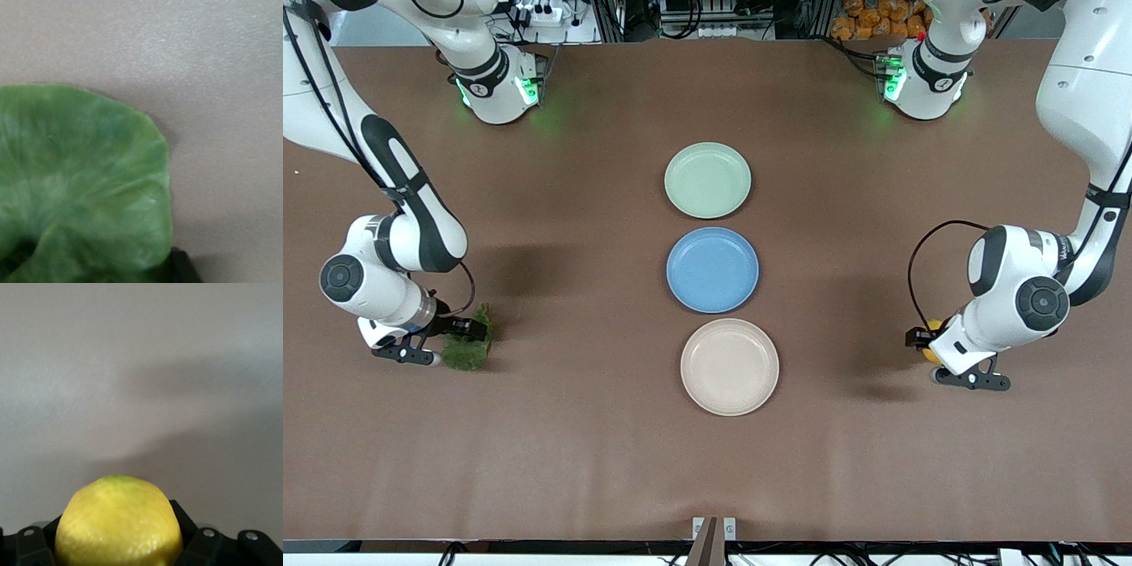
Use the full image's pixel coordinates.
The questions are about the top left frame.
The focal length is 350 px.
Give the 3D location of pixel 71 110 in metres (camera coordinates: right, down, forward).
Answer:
(-0.026, -0.011, 0.129)

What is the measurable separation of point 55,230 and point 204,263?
64mm

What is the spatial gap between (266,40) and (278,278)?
0.096 meters

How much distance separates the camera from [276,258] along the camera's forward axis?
15.3 centimetres

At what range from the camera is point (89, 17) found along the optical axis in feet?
0.432

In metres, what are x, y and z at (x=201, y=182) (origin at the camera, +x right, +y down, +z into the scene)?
(0.023, 0.016, 0.145)

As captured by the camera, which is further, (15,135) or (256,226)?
(256,226)

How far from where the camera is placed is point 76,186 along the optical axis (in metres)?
0.133

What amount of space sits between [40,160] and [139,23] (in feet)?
0.210

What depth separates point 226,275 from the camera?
153 mm

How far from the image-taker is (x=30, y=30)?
0.428 ft

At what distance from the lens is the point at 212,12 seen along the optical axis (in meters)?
0.135

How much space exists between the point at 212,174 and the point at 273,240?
3.7 centimetres

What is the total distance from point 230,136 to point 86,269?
75 mm

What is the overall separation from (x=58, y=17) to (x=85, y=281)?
10.0 cm

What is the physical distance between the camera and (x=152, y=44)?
13.5 centimetres

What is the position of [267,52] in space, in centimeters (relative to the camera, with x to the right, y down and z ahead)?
(4.7, -3.4, 13.9)

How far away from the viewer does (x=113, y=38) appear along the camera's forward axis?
0.134m

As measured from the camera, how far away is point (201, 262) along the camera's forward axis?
0.495 ft
